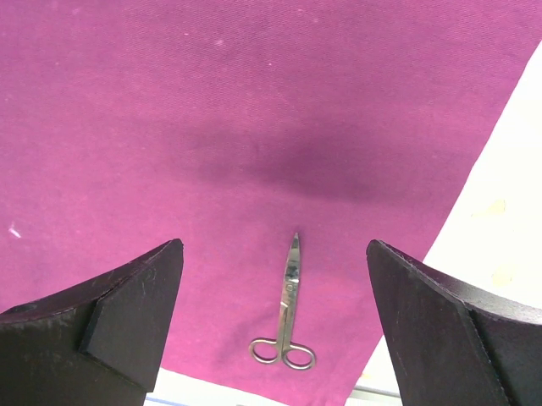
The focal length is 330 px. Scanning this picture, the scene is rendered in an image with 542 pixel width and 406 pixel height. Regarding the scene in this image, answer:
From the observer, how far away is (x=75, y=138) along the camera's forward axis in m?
0.198

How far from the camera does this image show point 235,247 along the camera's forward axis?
0.717ft

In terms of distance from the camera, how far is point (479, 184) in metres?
0.172

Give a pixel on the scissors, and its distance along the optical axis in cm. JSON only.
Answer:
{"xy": [286, 313], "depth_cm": 23.9}

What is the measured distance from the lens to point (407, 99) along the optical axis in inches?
6.18

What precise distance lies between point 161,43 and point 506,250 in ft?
0.710

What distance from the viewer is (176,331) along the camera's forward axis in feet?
0.891

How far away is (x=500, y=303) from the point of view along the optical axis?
0.256ft

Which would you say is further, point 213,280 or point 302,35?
point 213,280

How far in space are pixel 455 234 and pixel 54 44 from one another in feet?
0.786

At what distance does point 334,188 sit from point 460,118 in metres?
0.070

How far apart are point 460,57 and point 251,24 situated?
0.310 feet

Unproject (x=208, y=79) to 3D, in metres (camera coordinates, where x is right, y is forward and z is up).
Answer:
(-0.035, 0.168, 0.065)

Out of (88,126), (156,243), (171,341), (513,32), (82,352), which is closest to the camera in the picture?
(82,352)

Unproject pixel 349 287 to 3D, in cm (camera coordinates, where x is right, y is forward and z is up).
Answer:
(4.7, 21.9, -5.2)

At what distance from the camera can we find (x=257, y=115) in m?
0.173

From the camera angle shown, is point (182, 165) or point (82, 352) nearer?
point (82, 352)

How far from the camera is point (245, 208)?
0.203 meters
